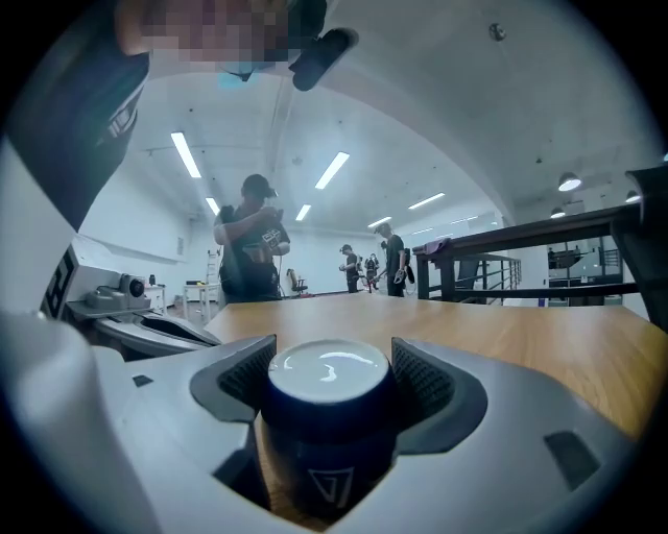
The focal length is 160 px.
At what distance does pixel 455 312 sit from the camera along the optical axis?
39.4 centimetres

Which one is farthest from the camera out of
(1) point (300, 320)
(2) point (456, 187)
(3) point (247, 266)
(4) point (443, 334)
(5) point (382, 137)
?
(2) point (456, 187)

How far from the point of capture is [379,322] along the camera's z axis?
400 millimetres

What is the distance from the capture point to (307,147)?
294.1 cm

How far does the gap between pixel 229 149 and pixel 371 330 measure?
404.4 cm

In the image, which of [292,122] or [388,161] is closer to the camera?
[292,122]

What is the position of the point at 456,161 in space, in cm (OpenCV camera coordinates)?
(151.1, -128.0, 143.8)

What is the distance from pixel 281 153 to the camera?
3002mm

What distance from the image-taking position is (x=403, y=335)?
29.7 centimetres

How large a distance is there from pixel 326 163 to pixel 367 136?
118.9cm

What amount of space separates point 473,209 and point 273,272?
540.7cm

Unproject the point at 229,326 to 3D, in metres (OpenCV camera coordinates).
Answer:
(-0.291, 0.173, 0.375)

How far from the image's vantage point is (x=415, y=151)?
3023 mm

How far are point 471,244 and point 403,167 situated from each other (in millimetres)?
4105

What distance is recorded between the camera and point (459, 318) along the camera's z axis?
0.337 metres

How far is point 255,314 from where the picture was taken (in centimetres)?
53.4

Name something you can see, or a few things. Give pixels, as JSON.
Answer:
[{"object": "cup", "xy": [326, 417]}]
